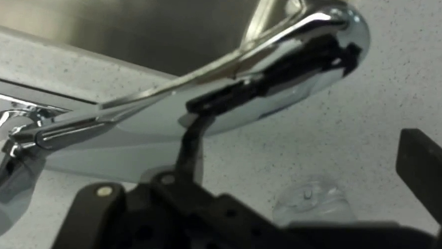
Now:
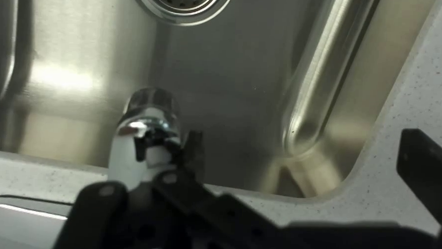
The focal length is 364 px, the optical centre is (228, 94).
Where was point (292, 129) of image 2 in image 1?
[252, 35]
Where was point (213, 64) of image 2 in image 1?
out of view
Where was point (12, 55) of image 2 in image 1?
out of view
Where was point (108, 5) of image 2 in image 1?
out of view
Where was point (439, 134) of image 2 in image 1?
[420, 25]
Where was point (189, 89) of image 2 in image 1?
out of view
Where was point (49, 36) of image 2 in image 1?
out of view
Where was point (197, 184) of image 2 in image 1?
on the gripper
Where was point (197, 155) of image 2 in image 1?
on the gripper
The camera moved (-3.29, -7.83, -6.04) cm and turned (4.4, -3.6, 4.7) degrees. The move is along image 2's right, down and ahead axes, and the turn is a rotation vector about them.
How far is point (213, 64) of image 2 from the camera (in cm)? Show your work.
Match in image 1: out of view, so can't triangulate
Depth ≈ 43.8 cm
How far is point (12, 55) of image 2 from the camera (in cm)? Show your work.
Match in image 1: out of view, so can't triangulate
Depth ≈ 40.1 cm
